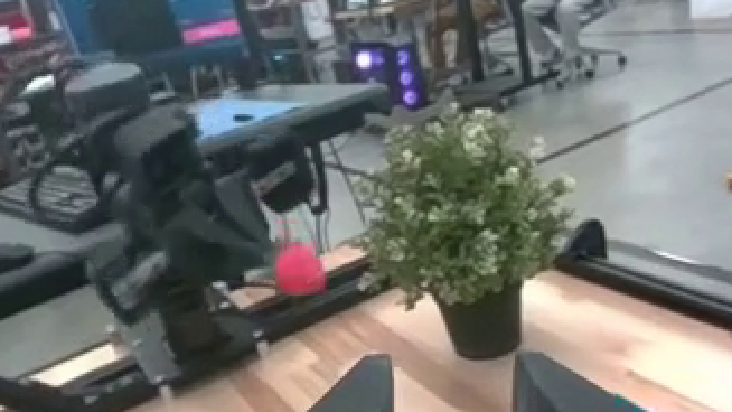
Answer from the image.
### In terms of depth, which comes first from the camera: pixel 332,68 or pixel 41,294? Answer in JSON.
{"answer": "pixel 41,294"}

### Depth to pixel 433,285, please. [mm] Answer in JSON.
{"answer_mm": 578}

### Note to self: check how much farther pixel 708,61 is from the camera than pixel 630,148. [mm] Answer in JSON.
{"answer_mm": 1171}

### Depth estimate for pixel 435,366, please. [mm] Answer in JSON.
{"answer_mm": 669}

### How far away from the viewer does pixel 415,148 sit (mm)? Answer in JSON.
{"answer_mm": 612}

